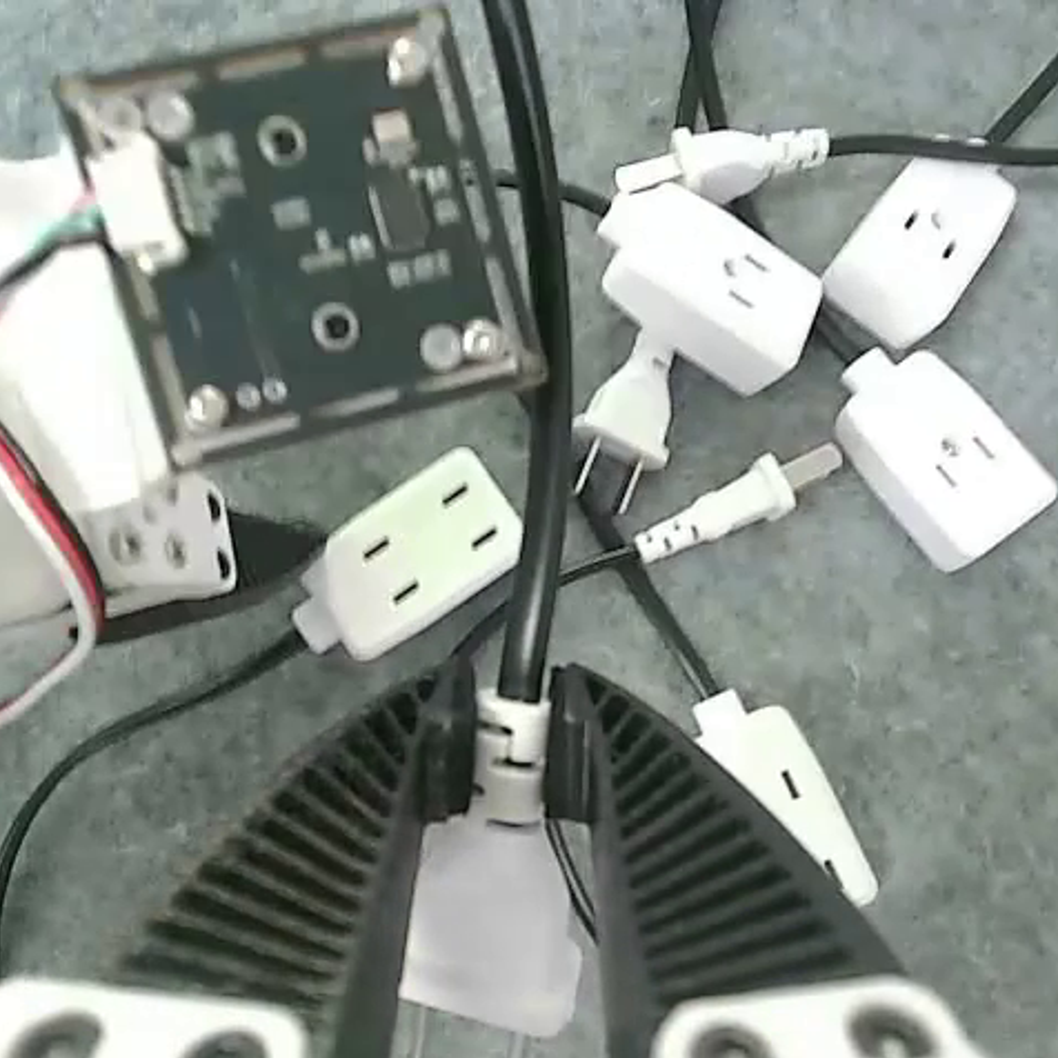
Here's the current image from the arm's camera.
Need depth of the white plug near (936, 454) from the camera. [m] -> 0.244 meters
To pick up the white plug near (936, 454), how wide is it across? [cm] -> 3.3 centimeters
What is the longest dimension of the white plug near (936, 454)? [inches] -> 2.2 inches
